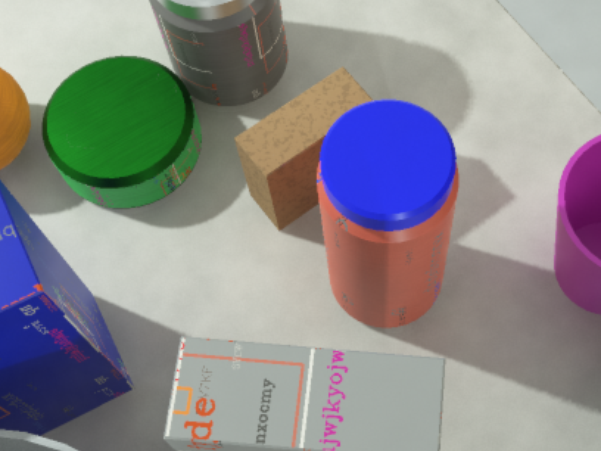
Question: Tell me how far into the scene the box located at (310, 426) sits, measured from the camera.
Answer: approx. 13.0 inches

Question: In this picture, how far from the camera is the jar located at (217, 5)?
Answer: approx. 19.7 inches

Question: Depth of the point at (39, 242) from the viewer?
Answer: approx. 17.3 inches

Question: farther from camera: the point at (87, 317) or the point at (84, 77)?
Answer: the point at (84, 77)

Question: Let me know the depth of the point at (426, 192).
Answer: approx. 15.7 inches

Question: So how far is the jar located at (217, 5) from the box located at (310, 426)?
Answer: approx. 9.9 inches

